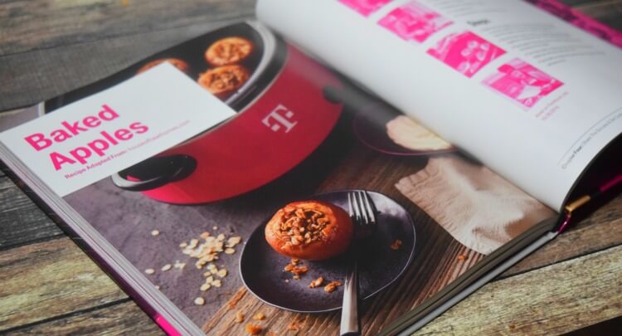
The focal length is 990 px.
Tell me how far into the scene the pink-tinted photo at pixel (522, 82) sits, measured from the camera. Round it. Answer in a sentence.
The pink-tinted photo at pixel (522, 82) lies at roughly 24 in from the camera.

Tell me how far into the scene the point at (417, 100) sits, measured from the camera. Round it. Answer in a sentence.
The point at (417, 100) lies at roughly 25 in from the camera.

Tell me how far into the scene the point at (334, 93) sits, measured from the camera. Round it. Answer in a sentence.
The point at (334, 93) lies at roughly 27 in from the camera.

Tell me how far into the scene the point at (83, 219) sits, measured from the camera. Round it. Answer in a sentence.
The point at (83, 219) lies at roughly 23 in from the camera.

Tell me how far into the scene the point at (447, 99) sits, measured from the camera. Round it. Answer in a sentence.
The point at (447, 99) lies at roughly 25 in from the camera.

